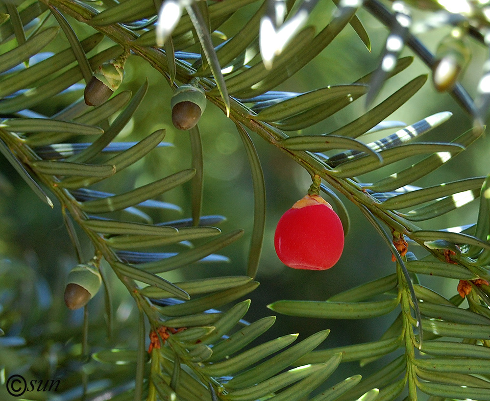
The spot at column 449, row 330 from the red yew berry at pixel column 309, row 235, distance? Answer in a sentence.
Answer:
The estimated distance from the red yew berry at pixel column 309, row 235 to the spot at column 449, row 330 is 2.7 cm.
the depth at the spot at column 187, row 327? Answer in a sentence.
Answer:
Measured from the camera, the spot at column 187, row 327 is 12.5 cm away.
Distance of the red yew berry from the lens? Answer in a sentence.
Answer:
From the lens, the red yew berry is about 10.8 cm away.
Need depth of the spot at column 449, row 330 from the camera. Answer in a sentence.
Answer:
The depth at the spot at column 449, row 330 is 11.3 cm.
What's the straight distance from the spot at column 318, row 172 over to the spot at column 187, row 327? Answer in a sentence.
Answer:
The distance of the spot at column 318, row 172 from the spot at column 187, row 327 is about 3.5 cm.
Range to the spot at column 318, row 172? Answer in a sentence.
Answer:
Along the camera's viewing axis, the spot at column 318, row 172 is 11.6 cm out.
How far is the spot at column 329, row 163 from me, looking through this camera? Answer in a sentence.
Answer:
Relative to the camera, the spot at column 329, row 163 sits at a depth of 11.9 cm.
